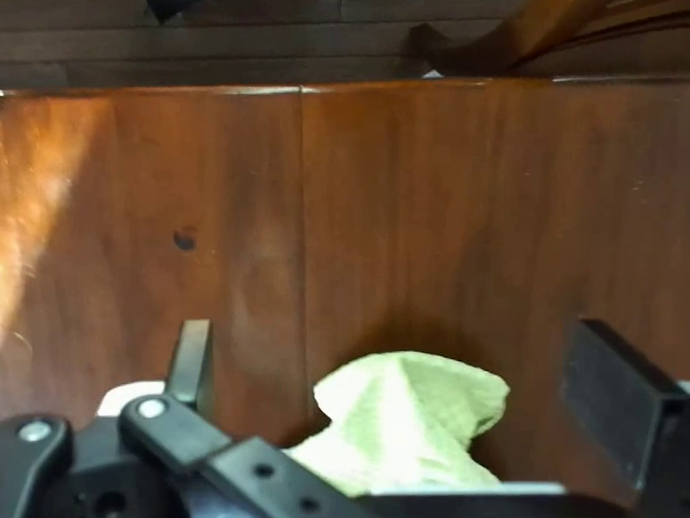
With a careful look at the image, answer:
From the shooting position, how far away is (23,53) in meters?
1.209

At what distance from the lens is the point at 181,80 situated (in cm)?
123.2

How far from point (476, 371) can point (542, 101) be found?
21.2 centimetres

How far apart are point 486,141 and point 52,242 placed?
14.06 inches

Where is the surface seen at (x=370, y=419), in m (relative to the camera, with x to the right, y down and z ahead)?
(0.019, 0.125, 0.511)

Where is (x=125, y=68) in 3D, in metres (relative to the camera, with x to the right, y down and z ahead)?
(-0.422, -0.367, 1.221)

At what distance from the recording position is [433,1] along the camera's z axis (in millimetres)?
1207

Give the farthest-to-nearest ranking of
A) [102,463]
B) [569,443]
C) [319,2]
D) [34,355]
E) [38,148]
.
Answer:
1. [319,2]
2. [569,443]
3. [34,355]
4. [38,148]
5. [102,463]

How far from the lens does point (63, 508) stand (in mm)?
102

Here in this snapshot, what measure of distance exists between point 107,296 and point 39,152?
0.426ft

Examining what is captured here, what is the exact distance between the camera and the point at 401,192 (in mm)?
517

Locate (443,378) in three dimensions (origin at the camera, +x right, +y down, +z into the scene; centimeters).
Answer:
(7.7, 9.4, 52.7)

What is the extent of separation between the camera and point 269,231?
52.2cm

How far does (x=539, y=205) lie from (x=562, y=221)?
23mm

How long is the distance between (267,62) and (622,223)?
854mm

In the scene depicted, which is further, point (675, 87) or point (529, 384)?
point (529, 384)

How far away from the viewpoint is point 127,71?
1.224 meters

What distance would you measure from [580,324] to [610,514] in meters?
0.067

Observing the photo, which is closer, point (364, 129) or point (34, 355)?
point (364, 129)

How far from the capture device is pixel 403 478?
1.703 ft

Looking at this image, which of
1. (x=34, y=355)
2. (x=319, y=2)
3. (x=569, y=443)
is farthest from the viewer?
(x=319, y=2)

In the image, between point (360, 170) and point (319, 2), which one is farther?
point (319, 2)

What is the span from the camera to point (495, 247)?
53.5 cm
